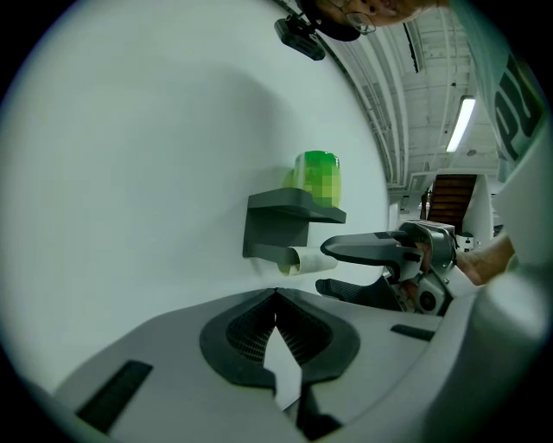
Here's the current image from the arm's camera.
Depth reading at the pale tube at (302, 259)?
about 15 cm

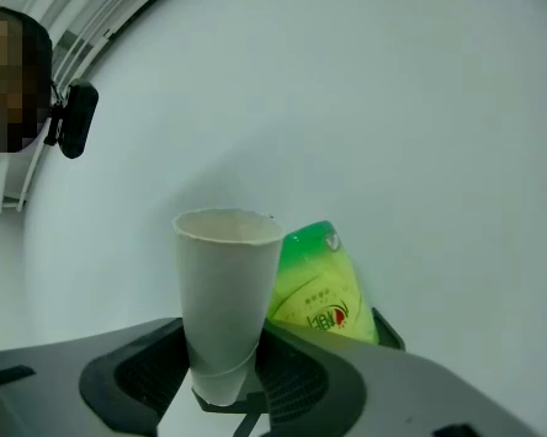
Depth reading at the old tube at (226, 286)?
about 6 cm

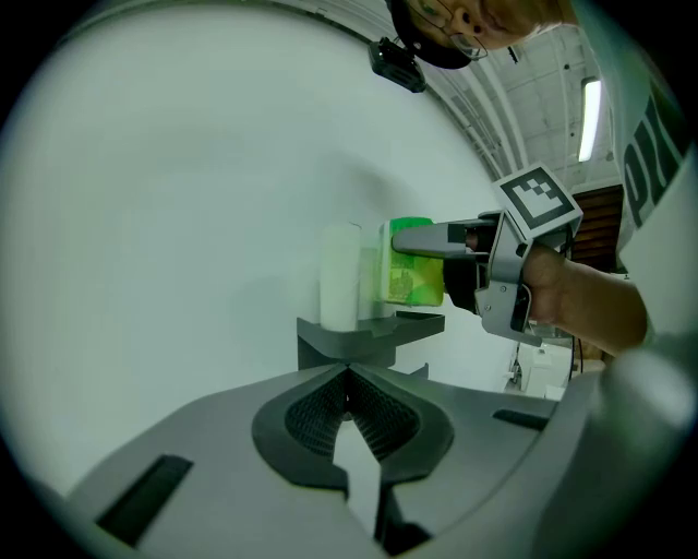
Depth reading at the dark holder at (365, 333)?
about 13 cm

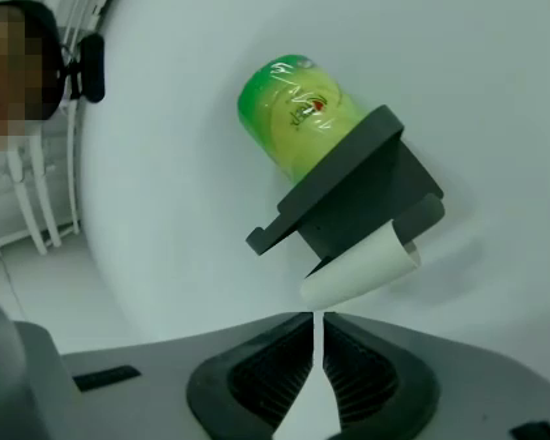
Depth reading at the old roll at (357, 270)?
about 14 cm

